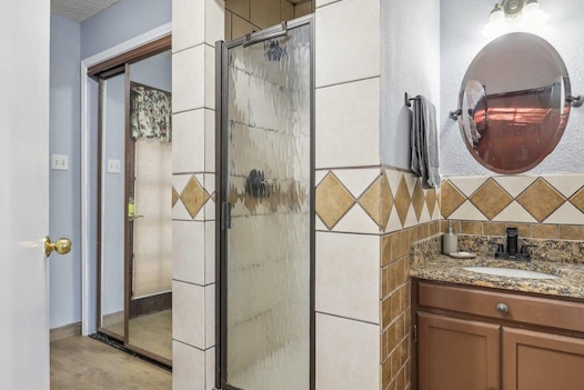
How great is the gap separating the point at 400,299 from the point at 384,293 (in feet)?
0.65

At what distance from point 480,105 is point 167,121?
8.09ft

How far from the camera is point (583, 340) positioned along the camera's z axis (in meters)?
1.31

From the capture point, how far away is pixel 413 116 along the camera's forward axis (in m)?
1.61

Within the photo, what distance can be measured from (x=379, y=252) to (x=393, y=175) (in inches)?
12.6

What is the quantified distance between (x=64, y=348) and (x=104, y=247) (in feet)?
2.54

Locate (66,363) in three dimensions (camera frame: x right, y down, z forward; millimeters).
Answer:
(-1523, 1140, 2525)

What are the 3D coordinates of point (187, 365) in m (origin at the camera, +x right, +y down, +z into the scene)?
(-0.54, 0.88, 1.92)

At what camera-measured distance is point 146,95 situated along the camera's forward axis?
2.99 m

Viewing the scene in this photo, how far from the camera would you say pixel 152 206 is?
314 centimetres

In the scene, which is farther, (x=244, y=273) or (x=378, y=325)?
(x=244, y=273)

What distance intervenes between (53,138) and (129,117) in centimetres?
63

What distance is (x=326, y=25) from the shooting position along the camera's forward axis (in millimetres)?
1448

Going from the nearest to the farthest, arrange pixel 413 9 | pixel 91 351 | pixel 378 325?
pixel 378 325 → pixel 413 9 → pixel 91 351

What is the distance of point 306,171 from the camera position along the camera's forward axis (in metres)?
1.61

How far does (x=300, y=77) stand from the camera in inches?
64.0

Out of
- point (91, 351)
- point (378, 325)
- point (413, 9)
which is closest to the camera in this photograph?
point (378, 325)

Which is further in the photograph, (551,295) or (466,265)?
(466,265)

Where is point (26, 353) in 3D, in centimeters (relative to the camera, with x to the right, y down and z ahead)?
(-70, 42, 98)

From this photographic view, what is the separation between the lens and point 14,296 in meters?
0.94

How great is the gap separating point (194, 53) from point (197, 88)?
0.59 feet

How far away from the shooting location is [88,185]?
302 centimetres

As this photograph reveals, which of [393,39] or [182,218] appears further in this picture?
[182,218]
